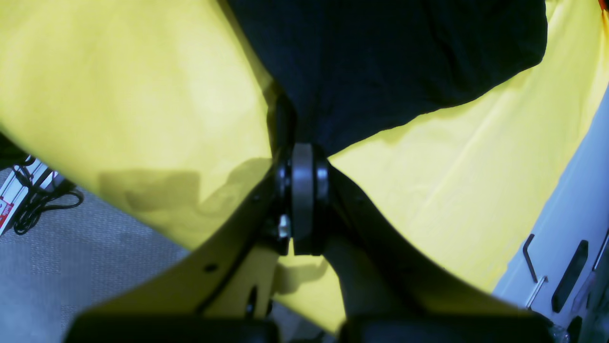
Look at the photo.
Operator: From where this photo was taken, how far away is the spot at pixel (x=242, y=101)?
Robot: I'd estimate 15.8 cm.
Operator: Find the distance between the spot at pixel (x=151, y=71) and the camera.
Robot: 13.5 cm or so.
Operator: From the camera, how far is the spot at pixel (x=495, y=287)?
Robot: About 35.4 cm.
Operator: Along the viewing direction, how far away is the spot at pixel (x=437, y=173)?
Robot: Somewhere near 24.6 cm.
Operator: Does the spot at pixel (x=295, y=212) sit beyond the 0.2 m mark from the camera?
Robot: Nope.
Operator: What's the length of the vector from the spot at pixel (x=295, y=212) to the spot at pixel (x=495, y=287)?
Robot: About 39.7 cm, straight-line.
